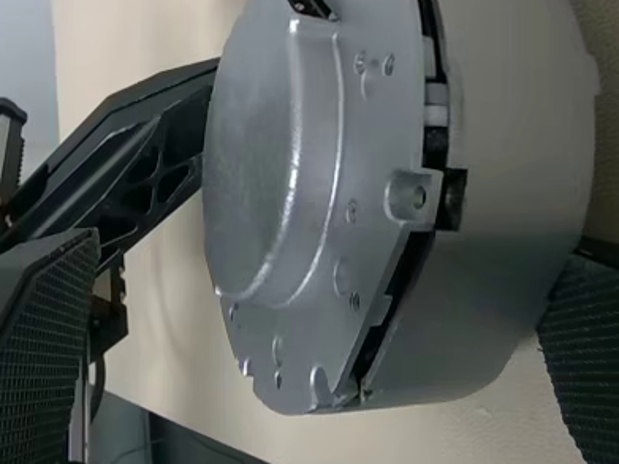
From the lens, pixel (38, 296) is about 7.2 cm away.
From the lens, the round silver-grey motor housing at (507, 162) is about 7.7 cm away.
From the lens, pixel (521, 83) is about 7.6 cm away.
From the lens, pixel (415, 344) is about 8.4 cm away.
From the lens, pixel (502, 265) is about 8.1 cm away.
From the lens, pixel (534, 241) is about 8.1 cm away.
